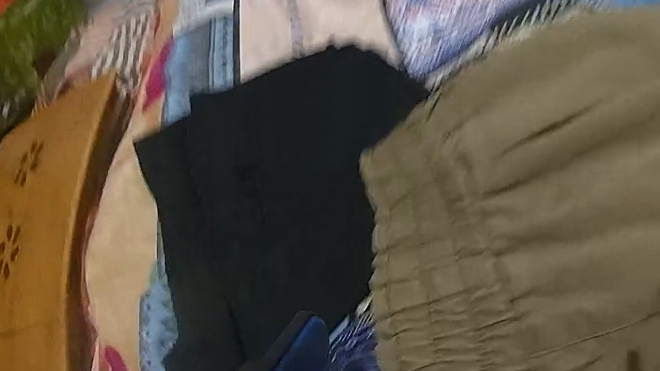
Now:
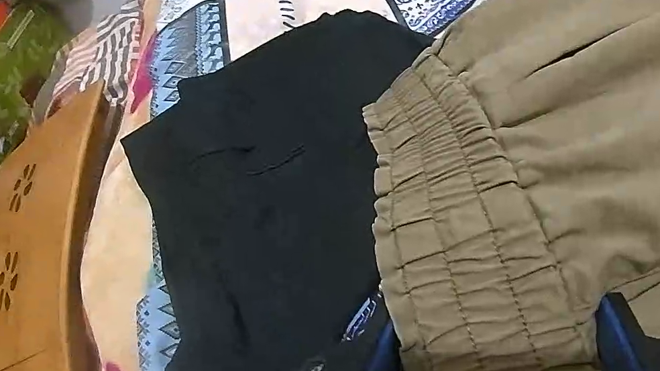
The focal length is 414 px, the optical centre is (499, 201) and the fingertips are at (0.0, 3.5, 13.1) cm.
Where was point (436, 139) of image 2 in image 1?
[425, 202]
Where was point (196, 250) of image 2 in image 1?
[198, 256]
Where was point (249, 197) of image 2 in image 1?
[251, 214]
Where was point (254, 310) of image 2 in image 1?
[249, 319]
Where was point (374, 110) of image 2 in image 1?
[372, 162]
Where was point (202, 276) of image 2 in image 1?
[203, 280]
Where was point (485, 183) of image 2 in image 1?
[463, 249]
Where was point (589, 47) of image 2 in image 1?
[562, 126]
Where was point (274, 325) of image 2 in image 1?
[266, 333]
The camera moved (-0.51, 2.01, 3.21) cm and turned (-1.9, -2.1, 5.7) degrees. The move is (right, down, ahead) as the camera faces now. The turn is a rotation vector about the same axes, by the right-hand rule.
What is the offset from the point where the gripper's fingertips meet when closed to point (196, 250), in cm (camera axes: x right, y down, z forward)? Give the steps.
Same point in image 1: (198, 256)
Lens distortion: large, but it mostly cancels out here
Without the rotation = (198, 256) rotated by (1.9, 2.1, -5.7) degrees = (228, 269)
Shift in x = 228 - 196 = 32 px
Pixels from centre = 228 - 499 = -271 px
Depth = (focal length * move right - pixels from centre * move ahead) / shift = (414 * (-0.51) - (-271) * 3.21) / 32 = (-211.14 - (-869.91)) / 32 = 658.77 / 32 = 20.6 cm
Right of the camera: about -18.9 cm
Down from the camera: about 3.1 cm
Offset = (right, down, depth) - fingertips = (-18.9, 3.1, 20.6) - (0.0, 3.5, 13.1) = (-18.9, -0.4, 7.5) cm
Is that point where the fingertips would close? no
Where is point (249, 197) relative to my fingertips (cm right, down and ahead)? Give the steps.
Same point in image 1: (251, 214)
Lens distortion: too large to triangulate
Depth by eye: about 22.9 cm
Right of the camera: about -15.9 cm
Down from the camera: about -0.2 cm
Offset = (right, down, depth) - fingertips = (-15.9, -0.2, 22.9) - (0.0, 3.5, 13.1) = (-15.9, -3.7, 9.8) cm
Is that point where the fingertips would close? no
